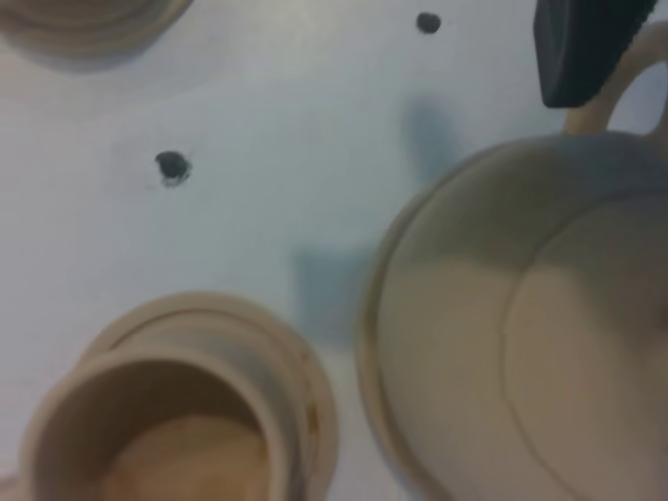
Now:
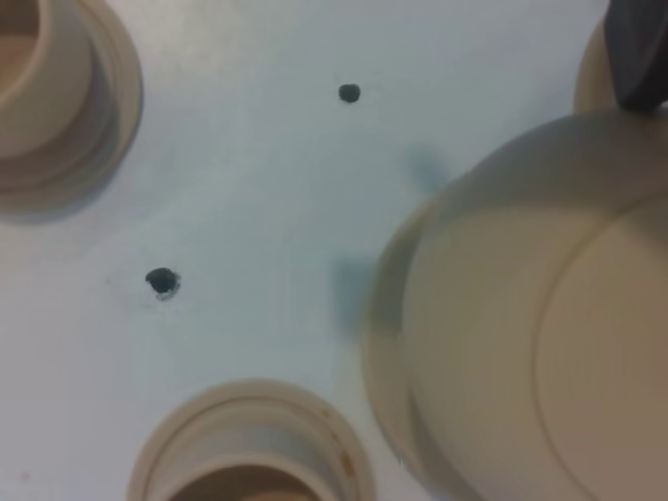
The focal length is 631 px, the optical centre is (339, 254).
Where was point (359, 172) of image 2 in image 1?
[361, 164]
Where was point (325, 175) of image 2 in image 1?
[322, 156]
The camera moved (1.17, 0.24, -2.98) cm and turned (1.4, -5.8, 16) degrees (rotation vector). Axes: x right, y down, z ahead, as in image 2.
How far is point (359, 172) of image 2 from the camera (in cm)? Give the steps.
Same point in image 1: (361, 164)
Lens distortion: small
Without the rotation = (361, 164) rotated by (-1.4, 5.8, -16) degrees = (401, 167)
Shift in x = 401 - 359 = 42 px
Pixels from centre = 401 - 339 = 62 px
Depth = (focal length * move right - pixels from centre * move ahead) / shift = (631 * 1.17 - 62 * (-2.98)) / 42 = (738.27 - (-184.76)) / 42 = 923.03 / 42 = 22.0 cm
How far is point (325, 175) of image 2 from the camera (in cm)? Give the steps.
Same point in image 1: (322, 156)
Lens distortion: small
Without the rotation = (322, 156) rotated by (-1.4, 5.8, -16) degrees = (361, 171)
Shift in x = 361 - 325 = 36 px
Pixels from centre = 361 - 339 = 22 px
Depth = (focal length * move right - pixels from centre * move ahead) / shift = (631 * 1.17 - 22 * (-2.98)) / 36 = (738.27 - (-65.56)) / 36 = 803.83 / 36 = 22.3 cm
